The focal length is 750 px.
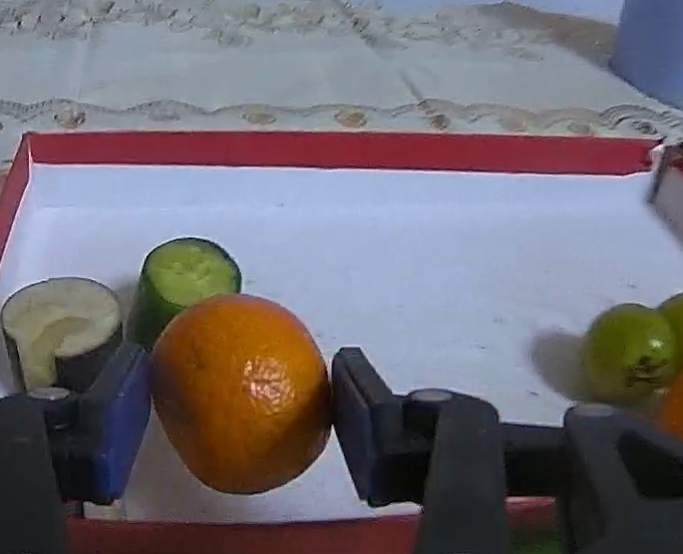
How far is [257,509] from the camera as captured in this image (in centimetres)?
19.6

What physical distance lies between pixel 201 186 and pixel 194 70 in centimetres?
17.3

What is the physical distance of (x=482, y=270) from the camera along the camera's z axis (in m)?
0.30

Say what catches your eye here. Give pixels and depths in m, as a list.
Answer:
- orange [242, 393]: 0.137 m

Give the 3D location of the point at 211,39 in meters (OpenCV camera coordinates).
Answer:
(-0.091, -0.168, 0.504)

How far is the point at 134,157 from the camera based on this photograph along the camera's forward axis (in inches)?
11.74

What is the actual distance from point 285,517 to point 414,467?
98mm

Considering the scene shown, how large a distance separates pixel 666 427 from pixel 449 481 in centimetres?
16.7

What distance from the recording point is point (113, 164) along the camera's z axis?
29.7 cm

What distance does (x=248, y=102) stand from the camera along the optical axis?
1.384ft

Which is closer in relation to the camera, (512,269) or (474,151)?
(512,269)

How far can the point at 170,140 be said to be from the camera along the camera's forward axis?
0.984 feet

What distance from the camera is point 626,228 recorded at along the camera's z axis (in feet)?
1.14

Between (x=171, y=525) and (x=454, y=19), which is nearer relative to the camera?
(x=171, y=525)

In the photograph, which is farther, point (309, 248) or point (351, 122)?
point (351, 122)

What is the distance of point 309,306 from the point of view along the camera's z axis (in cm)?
27.2

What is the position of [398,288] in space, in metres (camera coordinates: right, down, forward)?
(0.022, 0.005, 0.287)

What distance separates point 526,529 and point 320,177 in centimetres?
19.2
